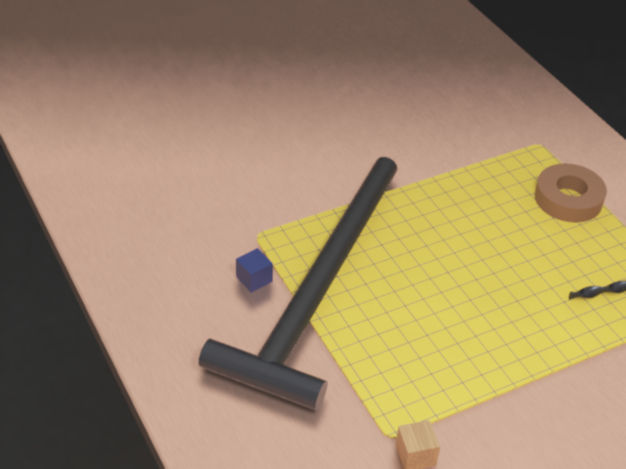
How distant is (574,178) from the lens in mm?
1097

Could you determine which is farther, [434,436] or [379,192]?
[379,192]

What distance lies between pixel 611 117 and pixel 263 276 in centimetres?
163.9

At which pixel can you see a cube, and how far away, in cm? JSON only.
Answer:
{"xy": [418, 445], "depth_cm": 84.3}

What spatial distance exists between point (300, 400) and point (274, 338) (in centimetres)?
6.3

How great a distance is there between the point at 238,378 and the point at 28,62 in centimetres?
54.2

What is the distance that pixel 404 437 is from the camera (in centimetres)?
84.8

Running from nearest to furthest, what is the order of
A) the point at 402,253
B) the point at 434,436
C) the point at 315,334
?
the point at 434,436, the point at 315,334, the point at 402,253

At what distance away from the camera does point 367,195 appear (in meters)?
1.056

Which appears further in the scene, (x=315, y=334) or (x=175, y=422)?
(x=315, y=334)

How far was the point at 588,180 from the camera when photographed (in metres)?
1.091

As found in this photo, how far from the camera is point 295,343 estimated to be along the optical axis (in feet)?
3.053

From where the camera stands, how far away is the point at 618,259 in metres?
1.037

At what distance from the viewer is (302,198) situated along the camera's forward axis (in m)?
1.087

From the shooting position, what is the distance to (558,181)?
3.589ft

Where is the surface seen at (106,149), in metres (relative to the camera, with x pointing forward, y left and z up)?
(1.131, 0.221, 0.091)

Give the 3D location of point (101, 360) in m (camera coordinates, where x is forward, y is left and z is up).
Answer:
(1.864, 0.373, -0.222)

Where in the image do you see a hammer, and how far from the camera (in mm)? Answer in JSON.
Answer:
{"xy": [302, 307], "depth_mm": 947}

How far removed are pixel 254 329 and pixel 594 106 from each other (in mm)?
1692
